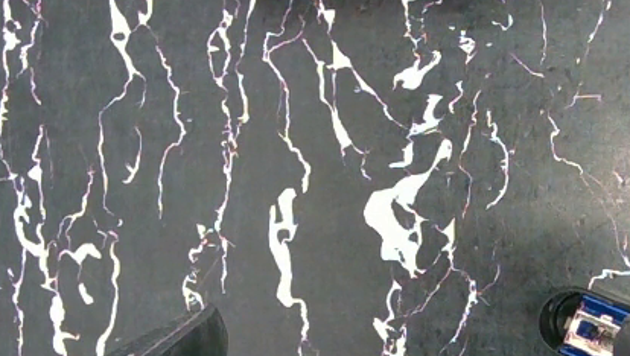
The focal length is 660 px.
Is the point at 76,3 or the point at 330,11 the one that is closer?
the point at 330,11

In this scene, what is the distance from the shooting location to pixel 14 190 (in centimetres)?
36.6

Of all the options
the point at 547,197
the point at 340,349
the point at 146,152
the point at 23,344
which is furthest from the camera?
the point at 23,344

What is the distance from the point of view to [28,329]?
0.357m

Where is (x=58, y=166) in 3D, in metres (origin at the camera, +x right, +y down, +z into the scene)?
(-0.125, -0.004, 0.355)

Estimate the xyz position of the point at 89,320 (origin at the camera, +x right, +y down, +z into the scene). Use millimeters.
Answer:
(-109, 71, 341)

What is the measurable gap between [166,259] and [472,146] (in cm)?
15.4

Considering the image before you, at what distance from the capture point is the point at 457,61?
273 millimetres

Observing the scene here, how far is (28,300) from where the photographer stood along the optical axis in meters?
0.358

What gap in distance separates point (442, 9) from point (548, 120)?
0.065 metres

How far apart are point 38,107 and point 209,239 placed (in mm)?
119

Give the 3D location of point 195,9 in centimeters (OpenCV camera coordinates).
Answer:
(-5.3, -7.7, 32.8)

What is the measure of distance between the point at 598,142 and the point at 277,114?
0.140 m

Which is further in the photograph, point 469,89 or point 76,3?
point 76,3

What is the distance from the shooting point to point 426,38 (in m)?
0.279

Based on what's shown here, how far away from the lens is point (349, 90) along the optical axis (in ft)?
0.958

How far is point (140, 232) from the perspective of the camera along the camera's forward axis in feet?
1.088

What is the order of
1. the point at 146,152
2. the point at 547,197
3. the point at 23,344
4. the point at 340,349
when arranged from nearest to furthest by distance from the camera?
the point at 547,197 → the point at 340,349 → the point at 146,152 → the point at 23,344

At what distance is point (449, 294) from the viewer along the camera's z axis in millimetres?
266

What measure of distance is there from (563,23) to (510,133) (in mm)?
48

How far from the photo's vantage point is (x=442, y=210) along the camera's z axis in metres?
0.270

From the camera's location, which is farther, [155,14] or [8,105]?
[8,105]

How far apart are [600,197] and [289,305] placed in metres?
0.141
